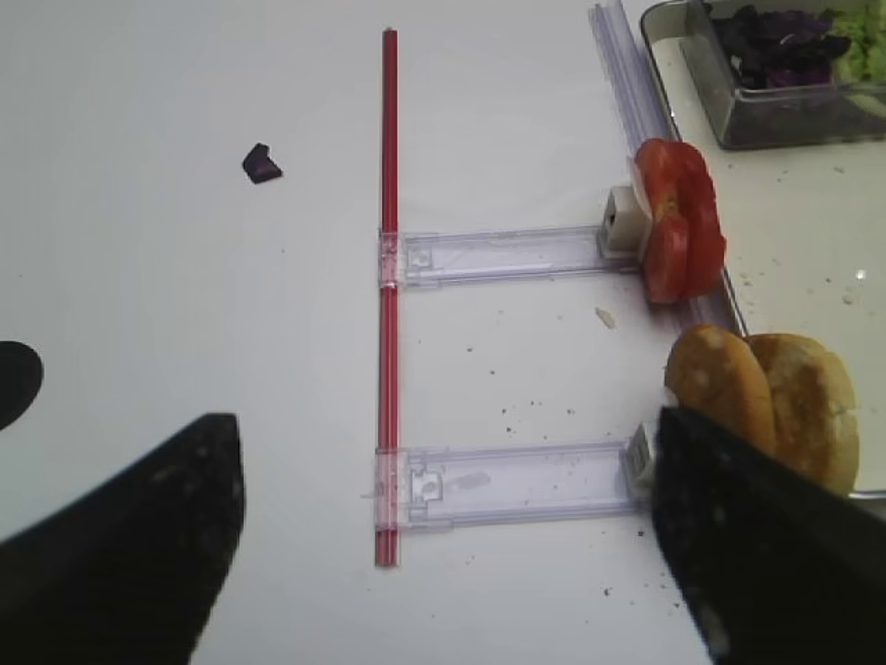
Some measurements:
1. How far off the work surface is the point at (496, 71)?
Around 0.000 meters
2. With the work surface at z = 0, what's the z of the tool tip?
Around 0.210 meters
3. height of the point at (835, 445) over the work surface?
Around 0.079 meters
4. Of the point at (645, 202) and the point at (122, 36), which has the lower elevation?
The point at (122, 36)
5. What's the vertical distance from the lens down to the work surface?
Around 0.326 meters
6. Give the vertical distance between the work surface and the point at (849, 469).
Around 0.075 meters
